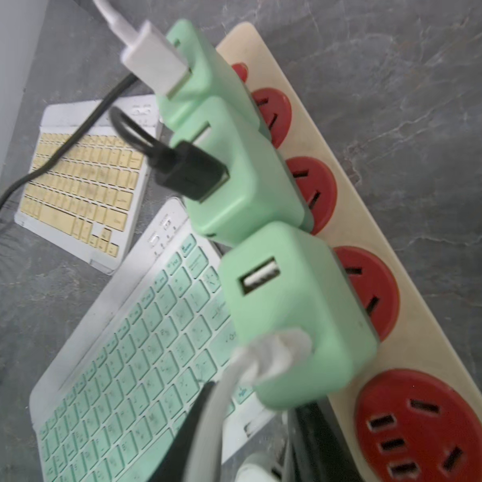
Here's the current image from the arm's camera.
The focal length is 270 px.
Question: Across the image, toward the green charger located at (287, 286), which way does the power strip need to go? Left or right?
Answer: Left.

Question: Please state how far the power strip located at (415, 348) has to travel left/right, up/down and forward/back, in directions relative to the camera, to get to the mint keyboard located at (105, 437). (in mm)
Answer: 162 mm left, 101 mm down, 107 mm forward.

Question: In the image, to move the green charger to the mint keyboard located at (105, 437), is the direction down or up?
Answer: Down.

